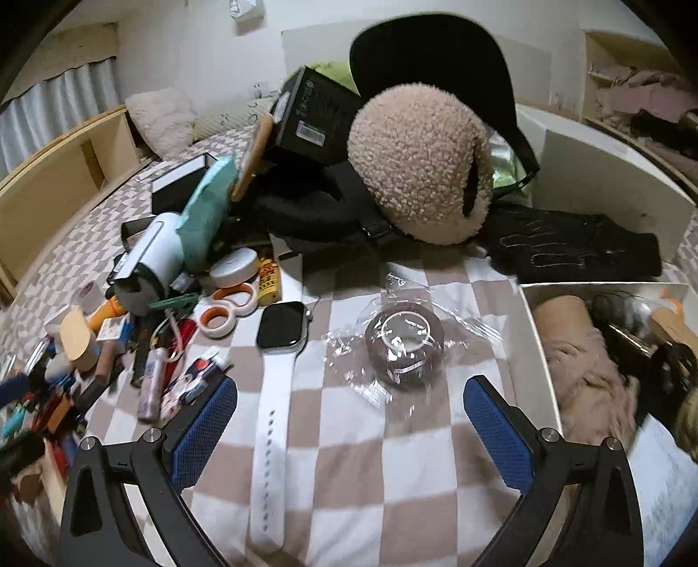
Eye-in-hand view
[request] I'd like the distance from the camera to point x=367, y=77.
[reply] 18.8 centimeters
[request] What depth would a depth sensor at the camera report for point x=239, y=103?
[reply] 81.2 centimeters
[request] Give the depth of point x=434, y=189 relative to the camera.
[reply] 18.1 centimeters
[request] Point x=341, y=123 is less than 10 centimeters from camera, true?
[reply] nope
